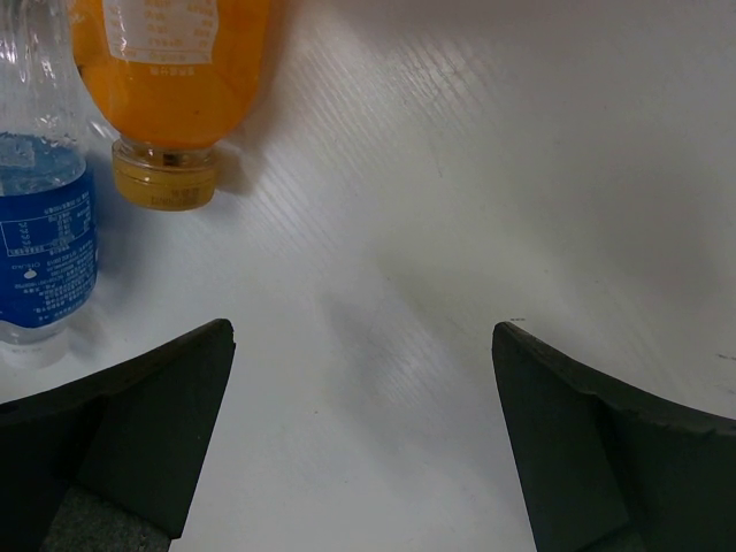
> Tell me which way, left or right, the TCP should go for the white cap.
Left
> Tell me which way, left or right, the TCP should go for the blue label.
Left
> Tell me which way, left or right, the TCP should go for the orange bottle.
Left
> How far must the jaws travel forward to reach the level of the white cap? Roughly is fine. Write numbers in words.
Three centimetres
